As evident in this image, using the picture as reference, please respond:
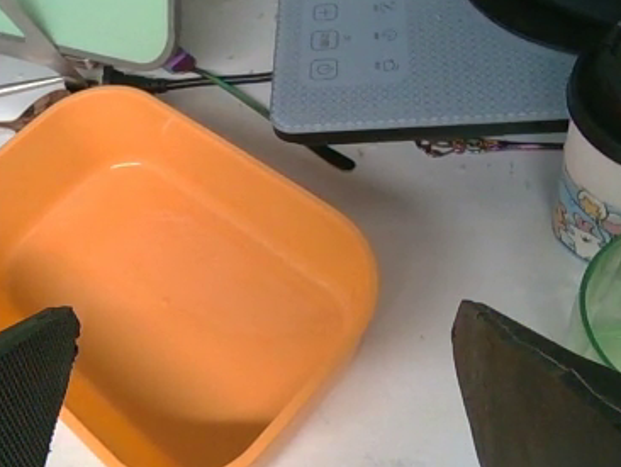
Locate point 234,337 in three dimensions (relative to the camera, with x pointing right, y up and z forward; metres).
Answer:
(-0.044, -0.059, 0.380)

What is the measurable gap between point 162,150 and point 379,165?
0.140 metres

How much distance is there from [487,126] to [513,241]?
0.068 meters

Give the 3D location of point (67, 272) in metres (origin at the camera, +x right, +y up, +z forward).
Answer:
(-0.155, -0.025, 0.414)

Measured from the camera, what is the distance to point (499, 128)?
1.284 feet

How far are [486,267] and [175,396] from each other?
191 millimetres

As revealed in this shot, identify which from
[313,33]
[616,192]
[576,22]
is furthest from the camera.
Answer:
[313,33]

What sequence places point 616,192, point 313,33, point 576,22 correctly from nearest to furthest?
point 616,192 → point 576,22 → point 313,33

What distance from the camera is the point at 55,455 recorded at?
35.5 centimetres

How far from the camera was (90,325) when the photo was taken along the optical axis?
1.290 ft

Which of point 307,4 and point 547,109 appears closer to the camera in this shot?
point 547,109

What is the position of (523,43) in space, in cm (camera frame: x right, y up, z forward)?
(12.7, 11.4, 41.0)

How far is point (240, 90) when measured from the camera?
0.483 metres

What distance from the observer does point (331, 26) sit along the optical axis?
0.437 meters

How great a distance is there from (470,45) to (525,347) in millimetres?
333

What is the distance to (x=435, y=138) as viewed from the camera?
1.320ft

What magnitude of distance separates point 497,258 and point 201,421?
192 millimetres

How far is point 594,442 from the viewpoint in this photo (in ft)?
0.290

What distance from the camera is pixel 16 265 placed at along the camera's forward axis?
419 millimetres

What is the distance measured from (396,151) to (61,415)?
260 mm

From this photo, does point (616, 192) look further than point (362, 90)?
No

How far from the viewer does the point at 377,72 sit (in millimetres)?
412

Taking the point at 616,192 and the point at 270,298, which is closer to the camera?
the point at 616,192
